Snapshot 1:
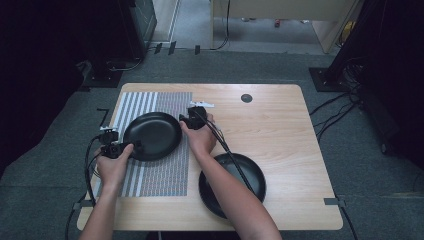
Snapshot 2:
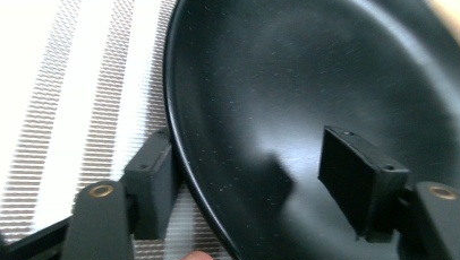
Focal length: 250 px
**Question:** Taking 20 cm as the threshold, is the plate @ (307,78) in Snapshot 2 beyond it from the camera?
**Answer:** Nope

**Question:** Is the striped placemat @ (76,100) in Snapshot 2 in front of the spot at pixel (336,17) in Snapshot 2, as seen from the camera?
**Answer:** Yep

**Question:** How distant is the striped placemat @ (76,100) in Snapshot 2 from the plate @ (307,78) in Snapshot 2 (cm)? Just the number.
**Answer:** 11.9

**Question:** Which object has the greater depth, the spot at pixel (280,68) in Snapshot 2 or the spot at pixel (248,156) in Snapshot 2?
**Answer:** spot at pixel (280,68) in Snapshot 2

